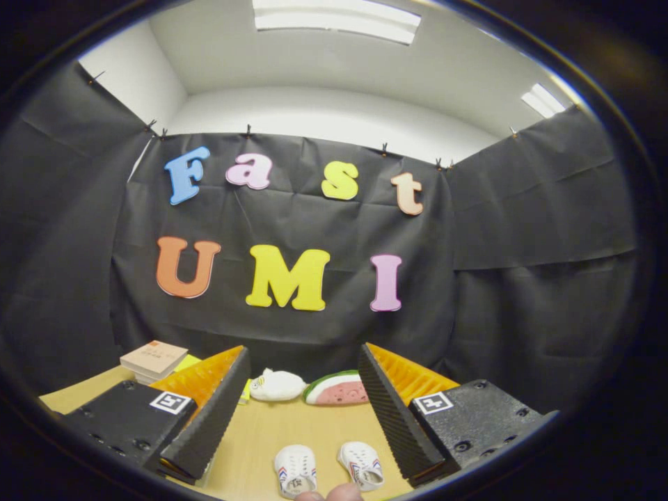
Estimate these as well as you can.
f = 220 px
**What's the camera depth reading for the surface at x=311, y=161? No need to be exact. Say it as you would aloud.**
one hundred nine centimetres

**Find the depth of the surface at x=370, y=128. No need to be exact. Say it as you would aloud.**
one hundred twenty-five centimetres

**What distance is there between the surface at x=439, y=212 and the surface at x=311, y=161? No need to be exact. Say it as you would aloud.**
seventy-eight centimetres

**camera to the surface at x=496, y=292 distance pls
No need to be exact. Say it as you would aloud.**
eighty centimetres

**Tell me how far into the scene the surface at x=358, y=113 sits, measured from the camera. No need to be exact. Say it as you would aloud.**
one hundred twenty-eight centimetres

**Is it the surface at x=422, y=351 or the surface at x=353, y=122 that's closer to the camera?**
the surface at x=422, y=351

